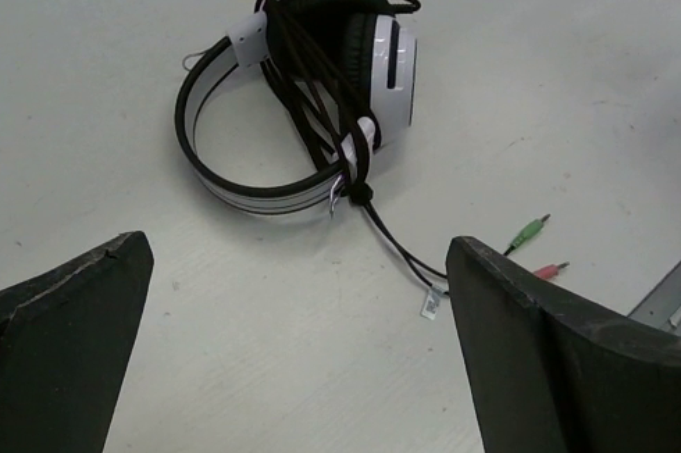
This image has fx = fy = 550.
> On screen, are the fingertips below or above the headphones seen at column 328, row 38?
below
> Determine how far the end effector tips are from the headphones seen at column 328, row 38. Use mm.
~300mm
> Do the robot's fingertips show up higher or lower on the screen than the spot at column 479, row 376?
higher
